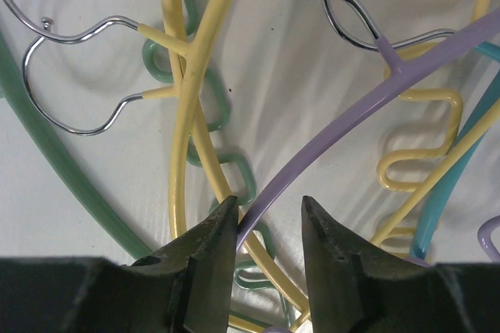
Must the jaws be moved left so they line up with the metal hook seen at x=133, y=97? -> Yes.
If we only count the gripper's forward direction, how far is the metal hook seen at x=133, y=97 from the fingertips (centimetres)? -> 5.0 centimeters.
